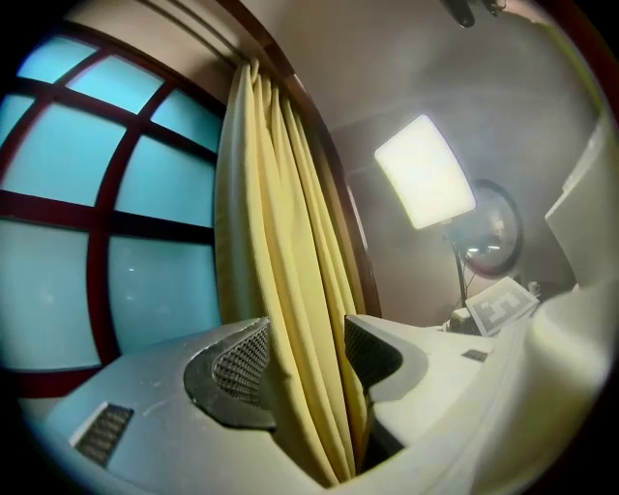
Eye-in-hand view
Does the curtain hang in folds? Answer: Yes, it does
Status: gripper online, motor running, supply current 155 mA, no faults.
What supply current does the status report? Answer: The status reports a supply current of 155 mA.
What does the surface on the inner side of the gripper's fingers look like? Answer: Dark with a bumpy, grid-like texture
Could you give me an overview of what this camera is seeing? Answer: A gripper with pale fingers and dark textured pads is in front of a long yellow curtain. To the left is a window with dark reddish frames and bluish panes, and to the right a bright rectangular light stands near a grey wall.
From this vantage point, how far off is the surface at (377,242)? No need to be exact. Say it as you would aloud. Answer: thirty-two inches
